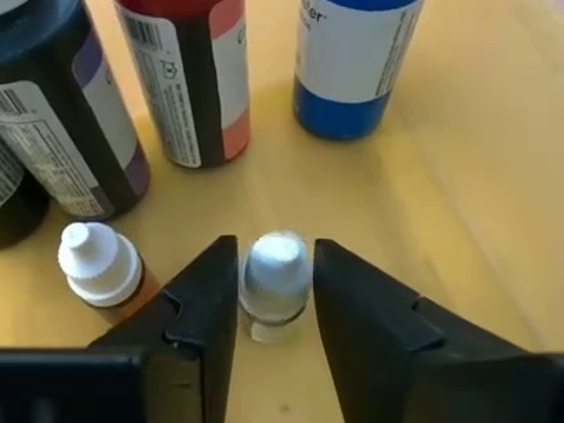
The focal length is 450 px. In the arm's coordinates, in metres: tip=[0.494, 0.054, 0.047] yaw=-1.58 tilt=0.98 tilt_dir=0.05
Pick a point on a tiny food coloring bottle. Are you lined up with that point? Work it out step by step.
Tiny food coloring bottle: at (276, 283)
Where the gripper would land, going straight down: (284, 261)
Gap right in the picture ≈ -0.002 m
Gap up in the picture ≈ -0.009 m
Picture right, in the arm's axes = (cos(yaw), sin(yaw)) = (cos(-1.58), sin(-1.58)) = (-0.009, -1.000)
Picture up, in the arm's axes = (-sin(yaw), cos(yaw)) = (1.000, -0.009)
Move = gap right × picture right + gap up × picture up = -0.002 × (-0.009, -1.000) + (-0.009) × (1.000, -0.009) = (-0.009, 0.002) m
Target = tip + move = (0.494, 0.054) + (-0.009, 0.002) = (0.485, 0.056) m
Distance to move = √((-0.009)² + 0.002²) = 0.009 m
Lined up (within 0.02 m)? 0.009 < 0.02, so yes
